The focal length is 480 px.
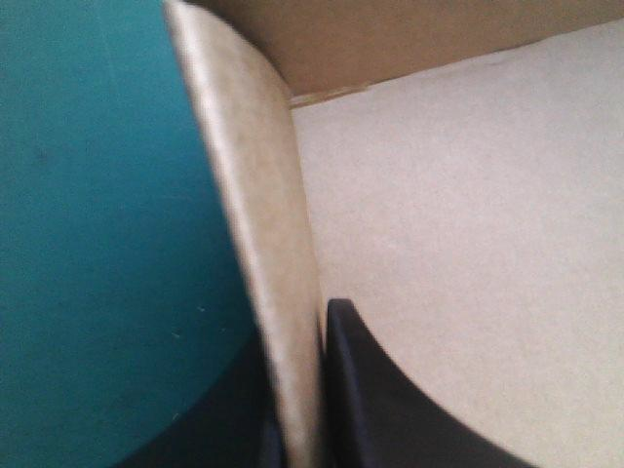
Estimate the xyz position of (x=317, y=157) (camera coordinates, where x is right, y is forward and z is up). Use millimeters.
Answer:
(3, 158, 17)

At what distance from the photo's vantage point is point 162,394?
0.17 m

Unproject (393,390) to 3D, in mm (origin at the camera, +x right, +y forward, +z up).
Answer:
(14, 77, -29)

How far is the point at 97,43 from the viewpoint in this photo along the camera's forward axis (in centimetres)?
15.7

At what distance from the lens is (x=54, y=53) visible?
15.7 cm

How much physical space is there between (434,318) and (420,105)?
0.233ft

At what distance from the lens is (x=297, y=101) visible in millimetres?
156

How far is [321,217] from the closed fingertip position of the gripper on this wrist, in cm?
5.0

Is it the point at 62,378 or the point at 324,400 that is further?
the point at 62,378

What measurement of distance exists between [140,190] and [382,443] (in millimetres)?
124

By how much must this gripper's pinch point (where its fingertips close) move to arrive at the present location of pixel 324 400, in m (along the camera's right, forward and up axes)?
(0.002, -0.018, -0.009)

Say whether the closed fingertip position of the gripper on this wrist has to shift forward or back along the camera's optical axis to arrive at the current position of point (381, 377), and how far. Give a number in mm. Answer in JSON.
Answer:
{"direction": "back", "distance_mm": 39}

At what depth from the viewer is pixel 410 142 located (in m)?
0.16

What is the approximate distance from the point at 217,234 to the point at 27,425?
0.313ft

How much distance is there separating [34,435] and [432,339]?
14.2cm

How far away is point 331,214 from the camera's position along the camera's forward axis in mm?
160

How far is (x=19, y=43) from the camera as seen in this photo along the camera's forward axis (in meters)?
0.16

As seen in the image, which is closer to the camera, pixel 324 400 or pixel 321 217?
pixel 324 400

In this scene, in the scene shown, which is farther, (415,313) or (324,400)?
(415,313)

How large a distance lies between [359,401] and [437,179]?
0.10 metres

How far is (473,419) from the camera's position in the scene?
0.17 meters

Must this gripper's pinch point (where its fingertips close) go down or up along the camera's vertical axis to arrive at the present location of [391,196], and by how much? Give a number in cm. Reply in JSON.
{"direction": "up", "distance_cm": 3.6}

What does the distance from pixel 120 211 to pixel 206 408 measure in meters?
0.10

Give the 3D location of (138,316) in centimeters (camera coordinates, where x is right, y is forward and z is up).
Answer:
(-5.8, 16.6, -3.7)

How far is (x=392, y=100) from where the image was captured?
158 mm
